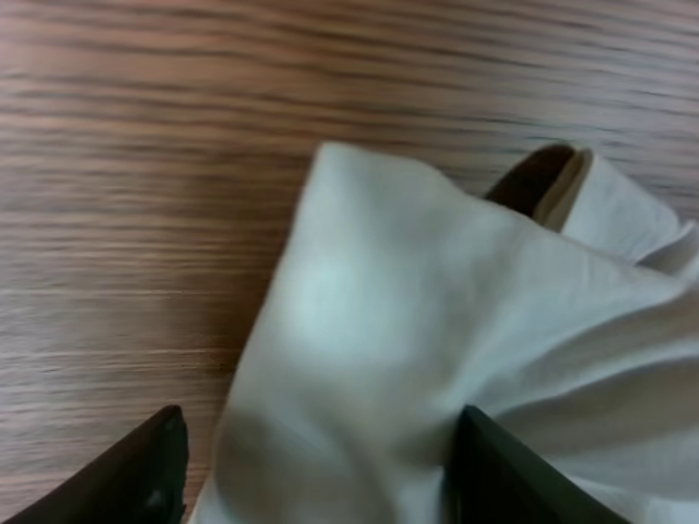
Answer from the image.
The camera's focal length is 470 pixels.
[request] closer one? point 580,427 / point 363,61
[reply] point 363,61
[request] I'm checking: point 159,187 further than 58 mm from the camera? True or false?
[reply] true
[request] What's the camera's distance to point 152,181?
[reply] about 89 mm
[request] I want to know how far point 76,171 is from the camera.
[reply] about 85 mm
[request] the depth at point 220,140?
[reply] about 90 mm
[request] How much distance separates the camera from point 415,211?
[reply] about 99 mm
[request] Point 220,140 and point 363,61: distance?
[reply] about 31 mm
